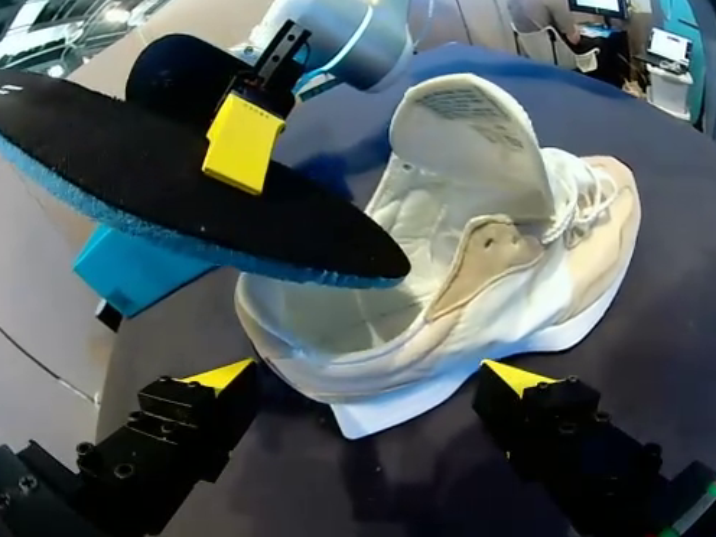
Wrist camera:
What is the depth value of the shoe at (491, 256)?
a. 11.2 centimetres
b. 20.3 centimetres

a

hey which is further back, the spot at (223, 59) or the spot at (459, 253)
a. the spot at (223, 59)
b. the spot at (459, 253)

a

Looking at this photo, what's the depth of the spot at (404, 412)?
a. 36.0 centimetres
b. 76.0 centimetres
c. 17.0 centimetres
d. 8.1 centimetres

c

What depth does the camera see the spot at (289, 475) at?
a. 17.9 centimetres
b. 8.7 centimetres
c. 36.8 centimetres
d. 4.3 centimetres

a

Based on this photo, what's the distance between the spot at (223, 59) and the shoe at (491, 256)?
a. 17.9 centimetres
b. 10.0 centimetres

a

